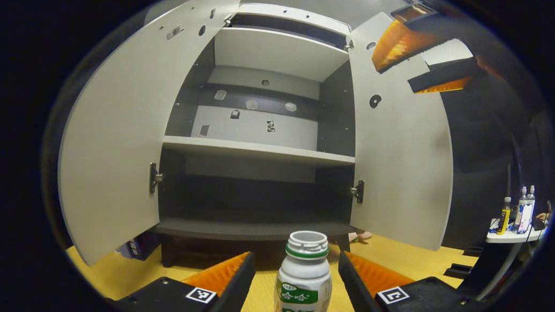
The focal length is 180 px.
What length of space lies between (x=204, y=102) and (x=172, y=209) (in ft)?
1.463

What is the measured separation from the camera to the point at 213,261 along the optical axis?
37.2cm

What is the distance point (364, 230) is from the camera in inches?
12.91

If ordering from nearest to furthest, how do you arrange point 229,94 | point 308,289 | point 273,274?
point 308,289 → point 273,274 → point 229,94

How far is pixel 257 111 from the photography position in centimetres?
64.3

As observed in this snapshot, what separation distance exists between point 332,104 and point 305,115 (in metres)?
0.135

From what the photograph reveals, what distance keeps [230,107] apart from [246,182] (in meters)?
0.326

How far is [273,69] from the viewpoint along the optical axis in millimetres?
660

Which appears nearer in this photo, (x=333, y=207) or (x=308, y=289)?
(x=308, y=289)

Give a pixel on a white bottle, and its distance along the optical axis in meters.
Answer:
(303,288), 0.105 meters

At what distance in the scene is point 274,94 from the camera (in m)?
0.669

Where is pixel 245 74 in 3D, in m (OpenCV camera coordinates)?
(-0.145, -0.391, 0.648)

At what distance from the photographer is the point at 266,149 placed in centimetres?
35.1

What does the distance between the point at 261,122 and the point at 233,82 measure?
23.6 cm

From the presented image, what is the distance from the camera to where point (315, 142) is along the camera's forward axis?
2.262ft

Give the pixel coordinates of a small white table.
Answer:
(510, 235)

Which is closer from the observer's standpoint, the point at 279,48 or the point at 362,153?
the point at 362,153

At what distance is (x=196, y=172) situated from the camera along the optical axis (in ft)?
1.760

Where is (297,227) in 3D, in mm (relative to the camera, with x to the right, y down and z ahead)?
(46, 198, 381)
